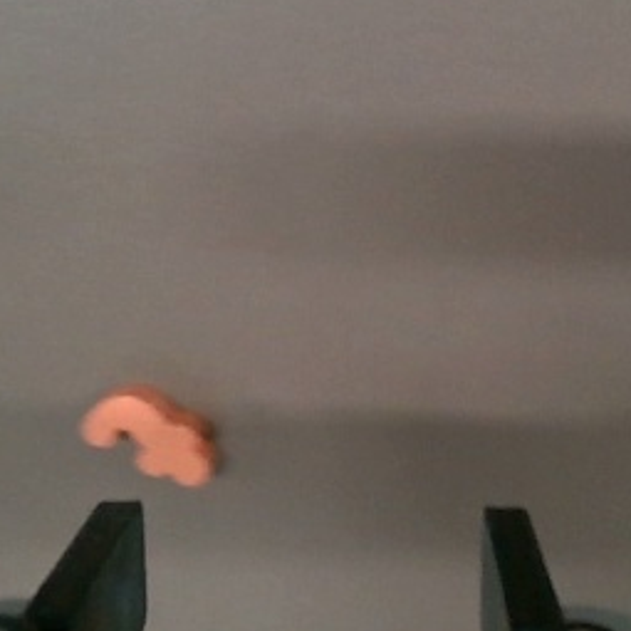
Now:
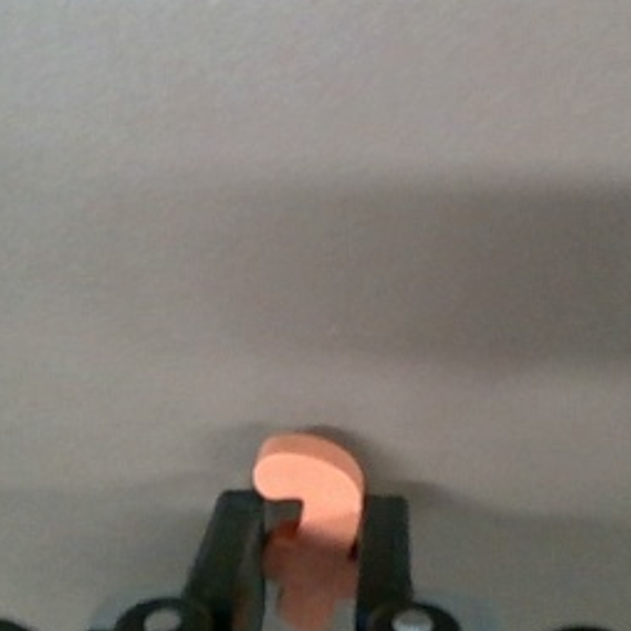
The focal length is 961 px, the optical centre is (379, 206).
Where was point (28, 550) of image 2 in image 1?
[4, 403]
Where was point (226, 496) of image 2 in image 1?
on the gripper
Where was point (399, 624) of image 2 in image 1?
on the gripper
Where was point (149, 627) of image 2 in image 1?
on the gripper
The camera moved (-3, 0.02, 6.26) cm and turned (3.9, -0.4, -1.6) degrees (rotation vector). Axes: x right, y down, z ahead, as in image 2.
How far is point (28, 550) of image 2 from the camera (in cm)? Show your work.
Match in image 1: (4, 403)
Lens distortion: small
With the camera's turn undone = (4, 403) rotated by (-3.9, 0.4, 1.6) degrees = (-1, 461)
Parallax in y = 461 - 550 = -89 px
Pixels from centre = 461 - 206 = 255 px
Depth = (focal length · move down - pixels from centre · move ahead) / parallax = (961 · 0.02 - 255 · 6.26) / (-89) = (19.22 - 1596.3) / (-89) = -1577.08 / (-89) = 17.7 cm
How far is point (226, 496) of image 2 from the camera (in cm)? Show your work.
Match in image 1: it moves with the camera, so can't triangulate
Depth by eye ≈ 15.7 cm
